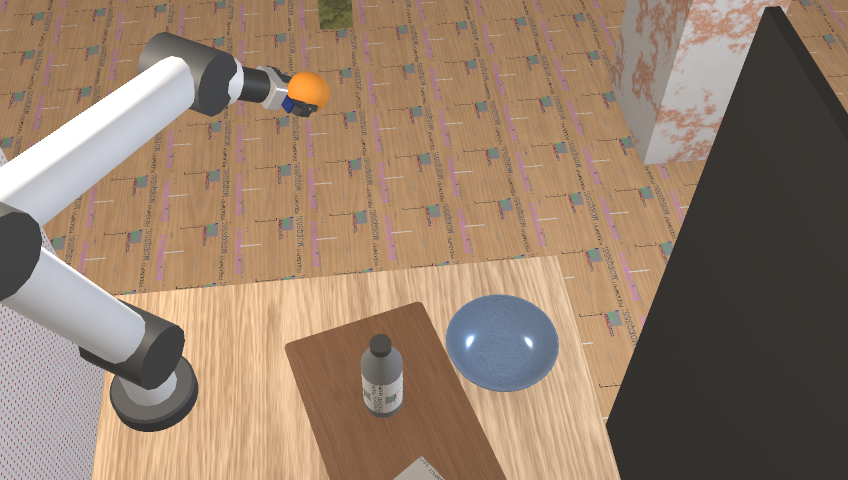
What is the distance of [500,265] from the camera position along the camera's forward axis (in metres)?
1.460

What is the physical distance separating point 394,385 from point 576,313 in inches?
44.37

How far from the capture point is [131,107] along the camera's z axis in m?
1.055

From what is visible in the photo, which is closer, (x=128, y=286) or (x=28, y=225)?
(x=28, y=225)

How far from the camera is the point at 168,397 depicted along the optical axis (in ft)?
4.122

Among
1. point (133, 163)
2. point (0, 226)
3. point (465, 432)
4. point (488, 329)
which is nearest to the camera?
point (0, 226)

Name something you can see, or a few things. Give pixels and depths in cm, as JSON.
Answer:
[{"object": "bowl", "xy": [502, 343], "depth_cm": 135.8}]

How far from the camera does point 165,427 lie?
1256 millimetres

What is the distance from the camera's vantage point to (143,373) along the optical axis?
1.136 metres

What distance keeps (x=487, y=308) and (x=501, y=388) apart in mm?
136

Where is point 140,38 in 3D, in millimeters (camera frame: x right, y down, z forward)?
(-970, -690, 2943)

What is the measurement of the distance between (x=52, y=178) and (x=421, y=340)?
2.094ft

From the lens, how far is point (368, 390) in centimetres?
122.8

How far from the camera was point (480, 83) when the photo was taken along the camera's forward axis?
110.93 inches

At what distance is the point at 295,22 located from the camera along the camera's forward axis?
3.008 metres

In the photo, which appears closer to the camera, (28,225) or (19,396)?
(28,225)

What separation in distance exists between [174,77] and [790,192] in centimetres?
81.9

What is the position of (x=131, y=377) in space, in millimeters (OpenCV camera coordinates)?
(-389, 183, 1143)
